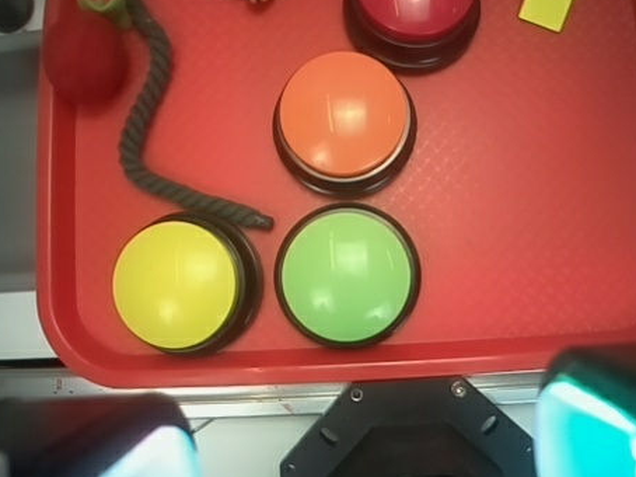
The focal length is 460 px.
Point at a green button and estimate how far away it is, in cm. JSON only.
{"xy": [346, 275], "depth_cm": 25.0}
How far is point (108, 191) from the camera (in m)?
0.284
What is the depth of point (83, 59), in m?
0.262
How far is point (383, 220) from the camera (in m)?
0.265
